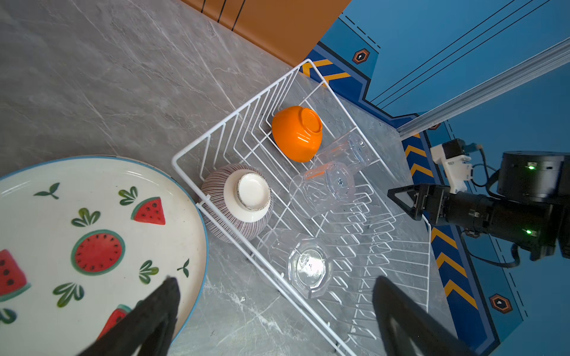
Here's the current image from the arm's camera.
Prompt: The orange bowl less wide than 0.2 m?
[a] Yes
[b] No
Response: a

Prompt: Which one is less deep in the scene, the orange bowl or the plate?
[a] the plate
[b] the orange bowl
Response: a

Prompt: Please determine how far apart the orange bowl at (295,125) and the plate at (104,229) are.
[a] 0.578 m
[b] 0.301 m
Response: b

